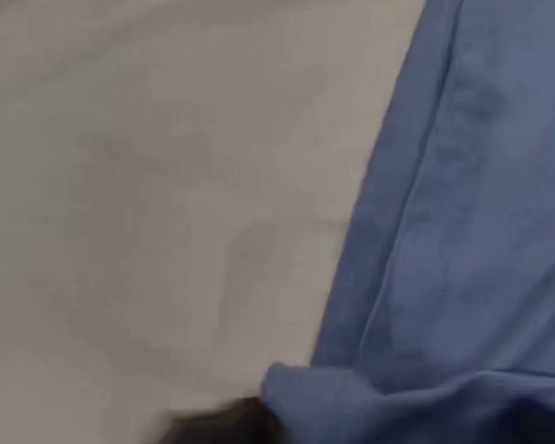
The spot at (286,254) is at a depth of 12.5 centimetres.
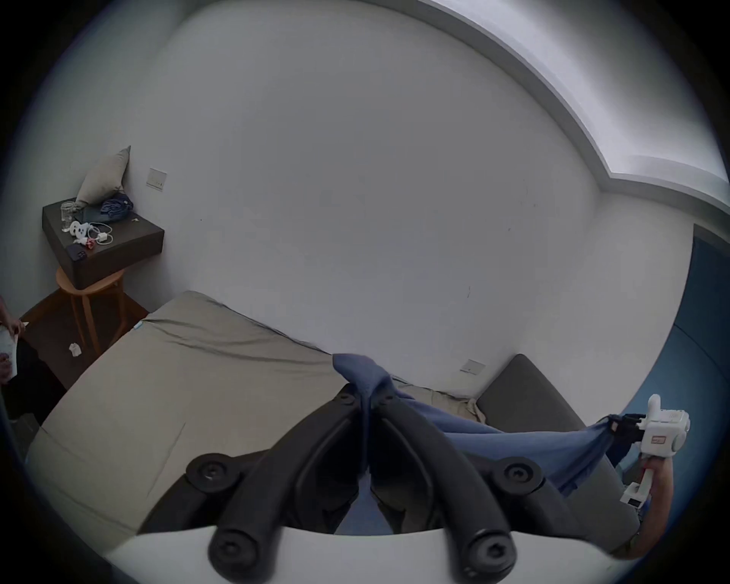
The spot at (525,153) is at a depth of 75.1 centimetres.
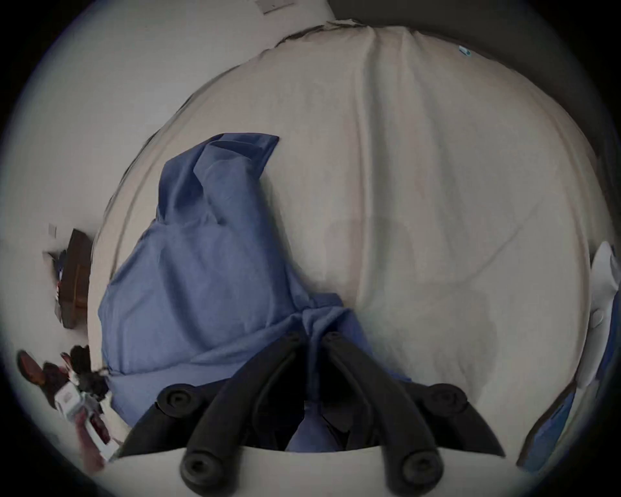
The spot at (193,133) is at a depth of 28.7 centimetres.
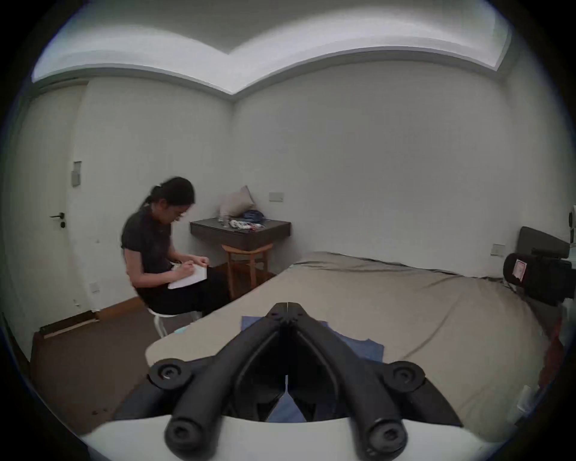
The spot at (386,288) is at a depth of 87.7 centimetres.
